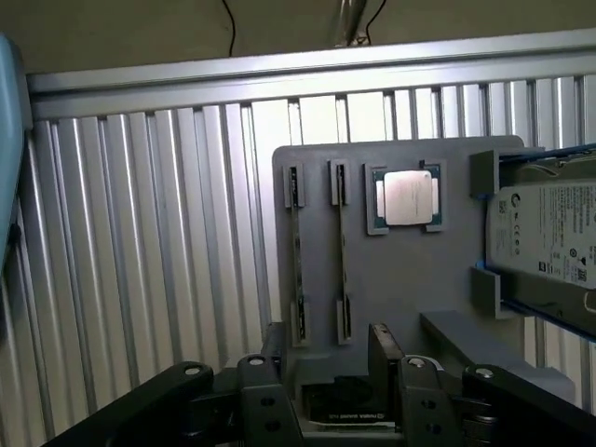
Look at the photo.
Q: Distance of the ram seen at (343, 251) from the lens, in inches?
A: approx. 11.8 in
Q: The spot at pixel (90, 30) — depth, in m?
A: approx. 1.117 m
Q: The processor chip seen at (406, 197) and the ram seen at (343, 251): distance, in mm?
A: approx. 66 mm
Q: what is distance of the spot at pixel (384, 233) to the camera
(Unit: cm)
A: approx. 29.3 cm
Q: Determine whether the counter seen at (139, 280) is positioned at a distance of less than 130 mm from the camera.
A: no
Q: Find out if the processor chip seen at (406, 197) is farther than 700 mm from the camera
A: no
